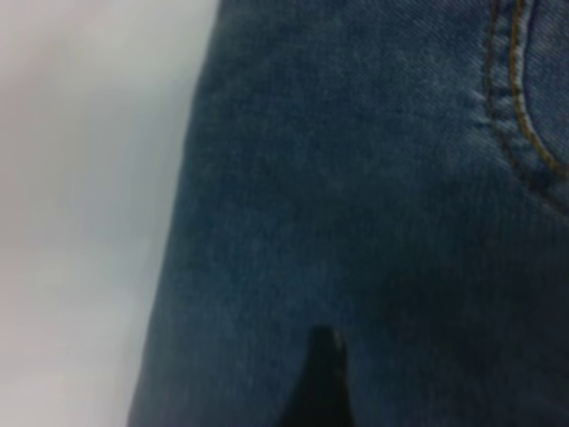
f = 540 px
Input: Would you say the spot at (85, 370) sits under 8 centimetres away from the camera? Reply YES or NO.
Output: NO.
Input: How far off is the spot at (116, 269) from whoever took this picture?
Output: 20.0 centimetres.
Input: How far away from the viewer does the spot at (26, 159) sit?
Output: 20.4 centimetres.
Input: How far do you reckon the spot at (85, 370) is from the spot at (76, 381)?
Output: 0.5 centimetres.
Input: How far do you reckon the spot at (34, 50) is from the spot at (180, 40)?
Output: 5.6 centimetres.
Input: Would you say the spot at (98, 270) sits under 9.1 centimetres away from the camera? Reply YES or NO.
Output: NO.
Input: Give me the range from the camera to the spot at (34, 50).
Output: 20.7 centimetres.
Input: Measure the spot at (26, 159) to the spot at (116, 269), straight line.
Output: 5.3 centimetres.
